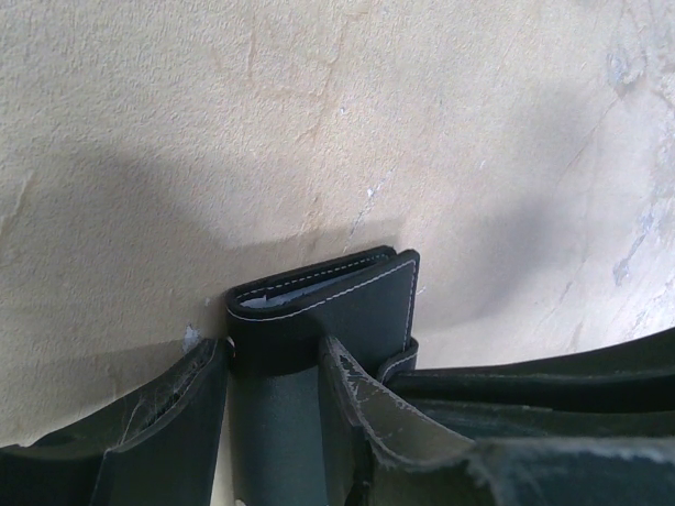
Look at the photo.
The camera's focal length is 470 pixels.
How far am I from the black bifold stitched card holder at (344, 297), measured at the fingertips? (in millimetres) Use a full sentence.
The black bifold stitched card holder lies roughly 29 millimeters from the fingertips.
